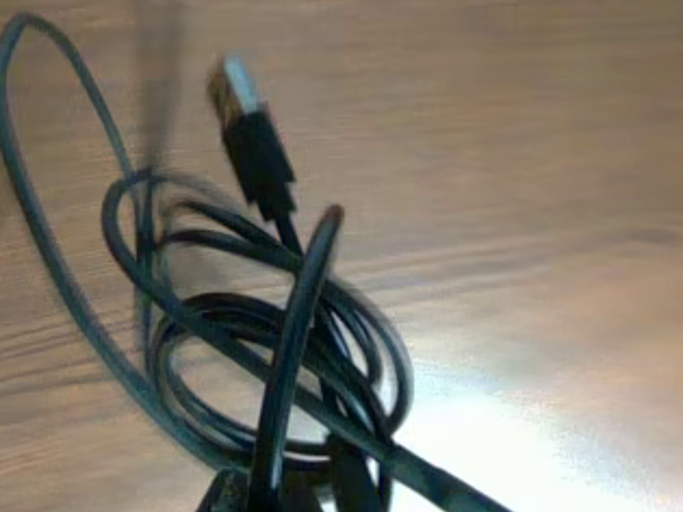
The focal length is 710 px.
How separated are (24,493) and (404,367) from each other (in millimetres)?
204

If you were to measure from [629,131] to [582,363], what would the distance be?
162mm

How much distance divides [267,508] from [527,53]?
0.421 meters

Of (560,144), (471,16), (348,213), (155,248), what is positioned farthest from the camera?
(560,144)

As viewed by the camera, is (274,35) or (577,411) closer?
(274,35)

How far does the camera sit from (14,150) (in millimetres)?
293

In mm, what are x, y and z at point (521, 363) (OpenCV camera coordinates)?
(109, 66, 440)

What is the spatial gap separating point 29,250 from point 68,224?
2.0cm

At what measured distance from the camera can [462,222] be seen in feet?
1.376

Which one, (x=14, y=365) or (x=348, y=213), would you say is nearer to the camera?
(x=14, y=365)

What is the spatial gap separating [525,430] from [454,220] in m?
0.138

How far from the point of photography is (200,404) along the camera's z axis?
333 mm

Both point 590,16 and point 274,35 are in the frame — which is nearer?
point 274,35

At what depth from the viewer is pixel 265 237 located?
35.3 centimetres

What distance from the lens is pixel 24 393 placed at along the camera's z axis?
29.2 centimetres

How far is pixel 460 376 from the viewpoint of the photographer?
1.362 ft

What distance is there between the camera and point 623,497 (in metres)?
0.484

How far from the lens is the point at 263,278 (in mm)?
352

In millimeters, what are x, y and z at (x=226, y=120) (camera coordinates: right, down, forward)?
(-57, -67, 344)

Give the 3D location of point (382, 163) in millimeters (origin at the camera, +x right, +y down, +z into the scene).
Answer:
(22, -51, 391)

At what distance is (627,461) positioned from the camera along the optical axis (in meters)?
0.488

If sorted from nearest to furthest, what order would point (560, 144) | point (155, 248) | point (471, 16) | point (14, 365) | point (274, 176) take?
point (14, 365), point (155, 248), point (274, 176), point (471, 16), point (560, 144)

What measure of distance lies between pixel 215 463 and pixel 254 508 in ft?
0.880
